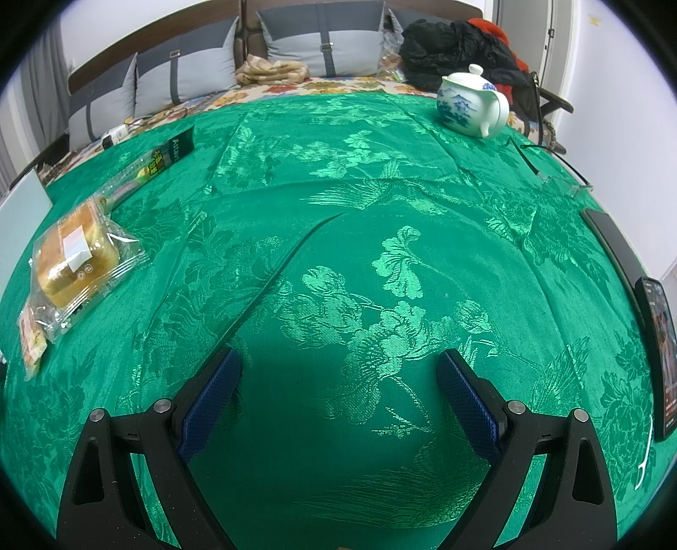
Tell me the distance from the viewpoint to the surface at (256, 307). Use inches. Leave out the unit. 5.2
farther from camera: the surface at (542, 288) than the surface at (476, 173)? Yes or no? No
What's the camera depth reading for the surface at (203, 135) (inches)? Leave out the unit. 12.0
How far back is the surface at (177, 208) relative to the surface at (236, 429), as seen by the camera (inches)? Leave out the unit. 3.8
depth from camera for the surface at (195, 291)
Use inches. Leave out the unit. 5.5
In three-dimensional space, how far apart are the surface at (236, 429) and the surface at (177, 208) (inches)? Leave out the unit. 7.4
